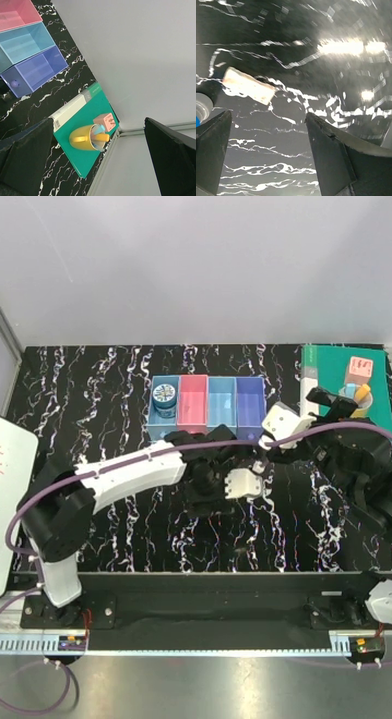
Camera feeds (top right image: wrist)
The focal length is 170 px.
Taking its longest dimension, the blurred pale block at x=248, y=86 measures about 5.6 cm.
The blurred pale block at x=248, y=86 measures 2.0 cm across.
